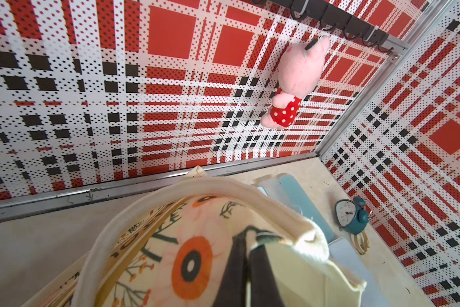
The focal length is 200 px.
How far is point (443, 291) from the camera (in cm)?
59.2
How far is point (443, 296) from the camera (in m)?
0.594
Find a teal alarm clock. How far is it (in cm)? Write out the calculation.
Pixel: (352, 215)
Edges: (336, 219), (368, 212)
Apparent span = sqrt((368 - 336)**2 + (219 - 212)**2) = 33 px
True span ~ 9.3 cm
Distance = focal length * true span / apparent span = 200 * 9.3 / 33 = 56.4 cm
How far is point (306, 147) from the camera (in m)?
0.838
